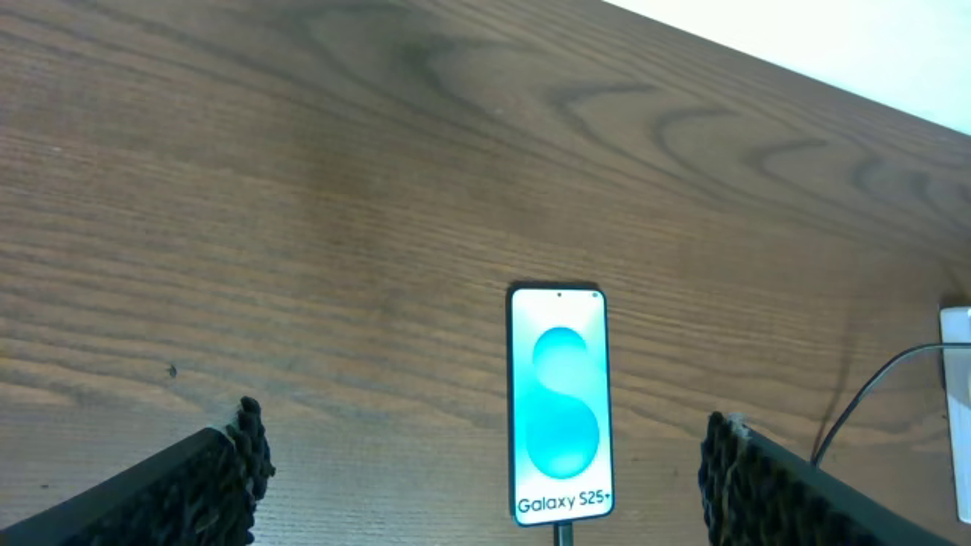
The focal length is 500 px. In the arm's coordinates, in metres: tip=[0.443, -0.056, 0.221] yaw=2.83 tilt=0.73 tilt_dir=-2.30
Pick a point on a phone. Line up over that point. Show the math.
Phone: at (557, 354)
Spot straight below the gripper: (361, 395)
Offset right in the picture ≈ 0.129 m
Offset up in the picture ≈ 0.027 m
Picture right, in the arm's axes = (cos(yaw), sin(yaw)) = (cos(2.83), sin(2.83)) = (-0.952, 0.307)
Picture up, in the arm's axes = (-sin(yaw), cos(yaw)) = (-0.307, -0.952)
Move = offset right × picture right + offset up × picture up = 0.129 × (-0.952, 0.307) + 0.027 × (-0.307, -0.952) = (-0.131, 0.014) m
Goal = tip + move = (0.443, -0.056) + (-0.131, 0.014) = (0.312, -0.042) m
Length of the move = √((-0.131)² + 0.014²) = 0.132 m
Already lined up (within 0.02 m)? 0.132 ≥ 0.02, so no
